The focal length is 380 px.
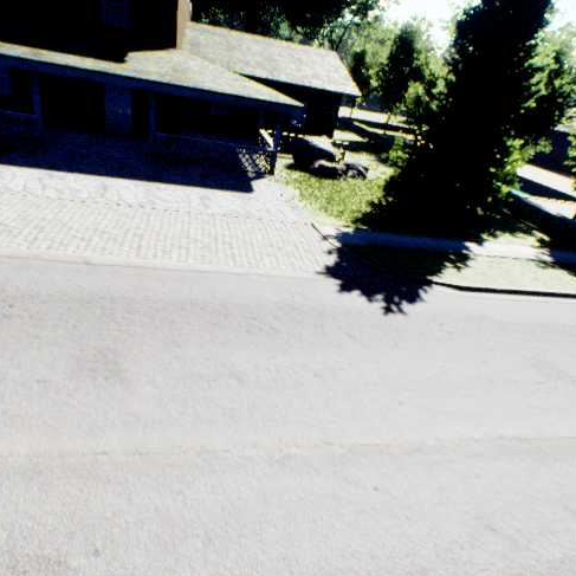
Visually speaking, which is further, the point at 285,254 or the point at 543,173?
the point at 543,173

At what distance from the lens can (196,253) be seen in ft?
28.7

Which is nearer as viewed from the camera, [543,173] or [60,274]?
[60,274]

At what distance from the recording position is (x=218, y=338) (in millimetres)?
6287

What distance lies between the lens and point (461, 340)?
7.69 meters

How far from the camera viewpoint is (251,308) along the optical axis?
7.24 meters

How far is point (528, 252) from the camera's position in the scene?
13.2 metres

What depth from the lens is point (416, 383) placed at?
20.6ft

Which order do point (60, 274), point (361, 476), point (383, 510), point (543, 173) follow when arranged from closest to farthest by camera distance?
point (383, 510) < point (361, 476) < point (60, 274) < point (543, 173)

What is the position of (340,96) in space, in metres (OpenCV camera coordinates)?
(3.27, -12.23, 24.15)

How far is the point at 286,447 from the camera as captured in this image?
475 cm

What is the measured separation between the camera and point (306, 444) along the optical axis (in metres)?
4.85

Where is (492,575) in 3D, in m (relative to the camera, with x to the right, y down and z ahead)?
(2.07, 2.91, 3.94)

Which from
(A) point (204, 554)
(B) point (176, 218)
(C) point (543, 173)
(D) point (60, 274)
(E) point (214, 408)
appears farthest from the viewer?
(C) point (543, 173)

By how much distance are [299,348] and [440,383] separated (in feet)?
7.87

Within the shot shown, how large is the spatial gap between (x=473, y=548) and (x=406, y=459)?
1.09 m

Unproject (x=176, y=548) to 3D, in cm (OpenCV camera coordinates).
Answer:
(-106, 246, 356)

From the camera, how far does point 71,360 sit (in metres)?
5.28

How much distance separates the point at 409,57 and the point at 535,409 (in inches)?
1243

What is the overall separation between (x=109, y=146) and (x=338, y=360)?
582 inches

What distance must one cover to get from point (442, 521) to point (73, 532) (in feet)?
12.6

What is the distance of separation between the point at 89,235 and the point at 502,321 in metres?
9.58
